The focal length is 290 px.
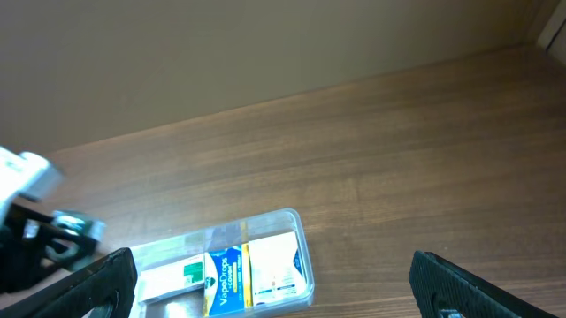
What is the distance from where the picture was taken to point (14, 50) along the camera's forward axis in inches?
23.86

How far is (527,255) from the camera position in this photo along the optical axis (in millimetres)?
412

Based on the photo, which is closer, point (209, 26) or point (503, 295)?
point (503, 295)

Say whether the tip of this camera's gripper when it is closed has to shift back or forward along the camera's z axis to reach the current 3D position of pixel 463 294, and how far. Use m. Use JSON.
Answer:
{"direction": "back", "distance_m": 0.025}

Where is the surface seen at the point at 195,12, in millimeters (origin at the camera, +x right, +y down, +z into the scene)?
(-170, -292, 573)

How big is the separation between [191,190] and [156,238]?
12.1cm

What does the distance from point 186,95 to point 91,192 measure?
33.4cm

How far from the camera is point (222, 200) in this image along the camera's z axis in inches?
23.53

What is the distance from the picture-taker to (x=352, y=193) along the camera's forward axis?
538 millimetres

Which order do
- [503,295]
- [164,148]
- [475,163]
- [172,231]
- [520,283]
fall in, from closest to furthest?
[503,295] → [520,283] → [475,163] → [172,231] → [164,148]

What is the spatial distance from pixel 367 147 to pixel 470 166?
0.615 ft

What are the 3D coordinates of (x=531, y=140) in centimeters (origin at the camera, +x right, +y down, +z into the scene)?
(46.1, -3.3, 52.3)

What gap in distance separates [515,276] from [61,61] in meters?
0.931

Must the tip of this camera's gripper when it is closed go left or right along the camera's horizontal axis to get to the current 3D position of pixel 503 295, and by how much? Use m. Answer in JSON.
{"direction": "right", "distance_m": 0.050}

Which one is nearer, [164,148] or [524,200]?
[524,200]

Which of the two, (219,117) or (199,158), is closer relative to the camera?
(199,158)

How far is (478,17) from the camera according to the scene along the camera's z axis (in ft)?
2.045

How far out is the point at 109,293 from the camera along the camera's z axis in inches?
3.12

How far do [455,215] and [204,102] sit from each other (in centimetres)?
61.3

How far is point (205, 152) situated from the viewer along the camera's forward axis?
69.8 centimetres

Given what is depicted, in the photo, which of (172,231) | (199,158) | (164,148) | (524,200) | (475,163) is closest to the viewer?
(524,200)

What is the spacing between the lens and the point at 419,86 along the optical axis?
0.672 meters

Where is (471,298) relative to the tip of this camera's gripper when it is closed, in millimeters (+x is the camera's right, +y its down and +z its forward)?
(46, -2, -27)

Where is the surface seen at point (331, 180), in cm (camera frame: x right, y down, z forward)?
(10.0, 4.5, 56.7)

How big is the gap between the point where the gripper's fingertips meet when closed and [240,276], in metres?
0.391

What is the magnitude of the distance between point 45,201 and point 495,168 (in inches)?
39.60

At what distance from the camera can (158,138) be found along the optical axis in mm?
774
